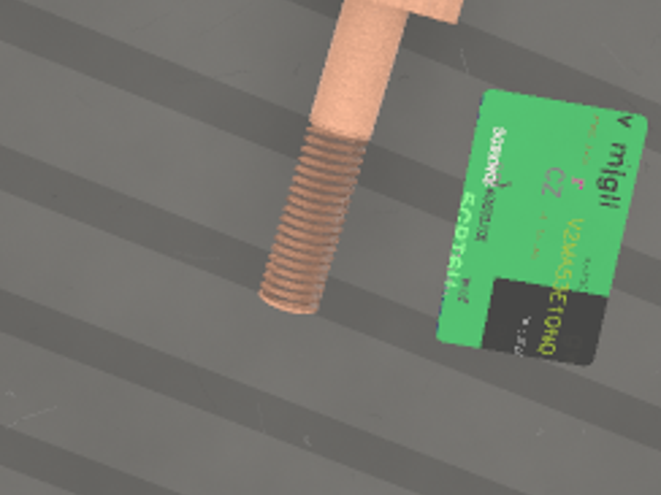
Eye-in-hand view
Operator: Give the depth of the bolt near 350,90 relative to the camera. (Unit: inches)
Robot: Depth: 12.9 in.
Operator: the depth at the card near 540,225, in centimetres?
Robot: 36.8 cm or so.
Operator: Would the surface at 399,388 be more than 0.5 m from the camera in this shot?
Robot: no
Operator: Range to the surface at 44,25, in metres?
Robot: Somewhere near 0.361 m.
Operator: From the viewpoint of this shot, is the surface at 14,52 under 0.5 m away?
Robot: yes
